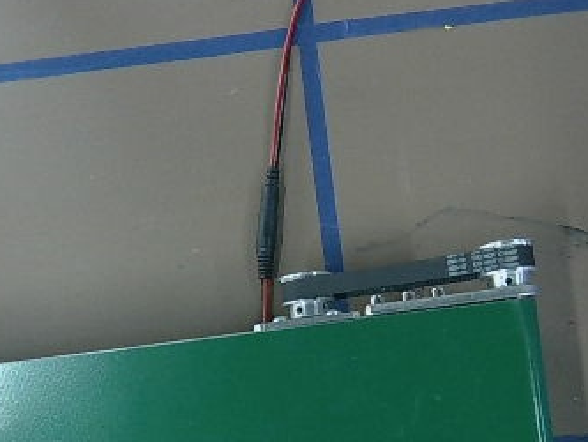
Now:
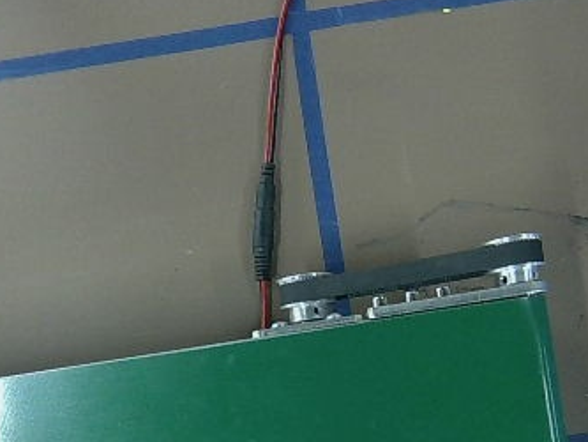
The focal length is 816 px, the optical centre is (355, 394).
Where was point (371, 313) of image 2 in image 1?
[369, 311]
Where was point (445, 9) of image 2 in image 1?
[447, 26]
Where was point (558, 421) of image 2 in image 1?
[545, 420]
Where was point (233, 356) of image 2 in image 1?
[234, 347]
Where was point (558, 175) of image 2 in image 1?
[551, 187]
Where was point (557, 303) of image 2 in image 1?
[546, 307]
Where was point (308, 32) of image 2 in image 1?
[315, 44]
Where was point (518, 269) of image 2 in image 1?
[510, 273]
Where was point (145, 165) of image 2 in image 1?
[155, 165]
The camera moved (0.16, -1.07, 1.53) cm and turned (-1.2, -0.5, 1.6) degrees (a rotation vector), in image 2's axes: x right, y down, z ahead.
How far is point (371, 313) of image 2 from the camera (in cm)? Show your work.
Match in image 1: (369, 311)
Lens distortion: small
Without the rotation = (369, 311) rotated by (1.2, 0.5, -1.6) degrees = (374, 293)
Disparity in y = 293 - 313 = -20 px
Pixels from centre = 293 - 394 = -101 px
Depth = (focal length · move down - pixels from centre · move ahead) / disparity = (816 · (-1.07) - (-101) · 1.53) / (-20) = (-873.12 - (-154.53)) / (-20) = -718.59 / (-20) = 35.9 cm
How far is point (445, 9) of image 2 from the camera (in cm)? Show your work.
Match in image 1: (447, 26)
Lens distortion: small
Without the rotation = (447, 26) rotated by (1.2, 0.5, -1.6) degrees = (444, 2)
Disparity in y = 2 - 9 = -7 px, too small to triangulate
Depth by eye ≈ 42.6 cm
